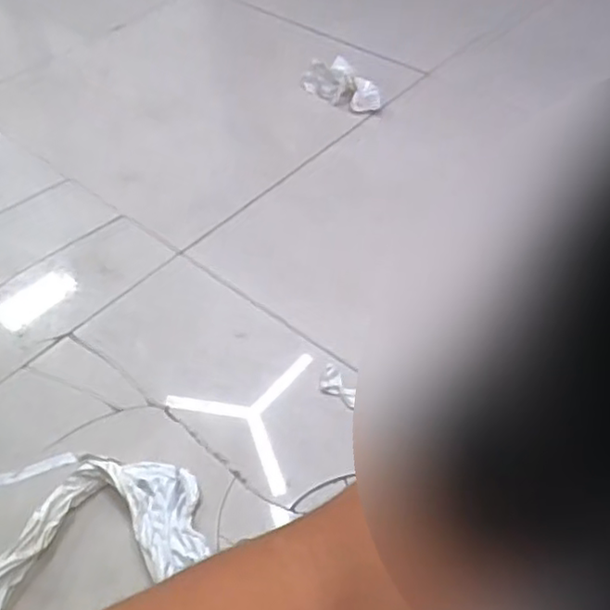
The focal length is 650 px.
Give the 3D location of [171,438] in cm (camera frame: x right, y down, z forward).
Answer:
(-14.3, 14.3, 69.9)

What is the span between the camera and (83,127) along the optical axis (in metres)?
1.21

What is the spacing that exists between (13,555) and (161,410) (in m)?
0.20

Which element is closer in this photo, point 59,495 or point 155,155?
point 59,495

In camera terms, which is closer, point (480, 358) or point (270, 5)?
point (480, 358)

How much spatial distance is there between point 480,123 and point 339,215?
1.410 ft

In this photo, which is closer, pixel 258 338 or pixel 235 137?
pixel 258 338

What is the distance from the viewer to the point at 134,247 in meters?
0.91

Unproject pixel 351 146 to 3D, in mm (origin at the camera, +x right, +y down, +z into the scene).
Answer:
(76, -258, 1057)

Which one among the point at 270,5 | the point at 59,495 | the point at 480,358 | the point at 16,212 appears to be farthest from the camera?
the point at 270,5

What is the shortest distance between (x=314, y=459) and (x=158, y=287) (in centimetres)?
31.2

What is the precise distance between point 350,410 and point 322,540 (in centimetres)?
45.8

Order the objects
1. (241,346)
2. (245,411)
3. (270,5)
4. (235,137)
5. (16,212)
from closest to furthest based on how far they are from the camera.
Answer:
(245,411), (241,346), (16,212), (235,137), (270,5)

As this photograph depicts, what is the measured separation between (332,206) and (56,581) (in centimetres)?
62.2

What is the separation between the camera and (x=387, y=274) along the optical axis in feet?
3.18

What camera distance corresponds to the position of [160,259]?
0.89m

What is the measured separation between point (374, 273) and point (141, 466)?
17.93 inches

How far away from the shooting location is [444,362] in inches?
34.62

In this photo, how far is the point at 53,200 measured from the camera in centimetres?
97.9

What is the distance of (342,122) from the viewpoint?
45.38 inches

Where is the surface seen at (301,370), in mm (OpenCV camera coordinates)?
(-4, 74, 732)

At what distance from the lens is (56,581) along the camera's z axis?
59.8 centimetres

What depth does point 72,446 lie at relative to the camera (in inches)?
27.44
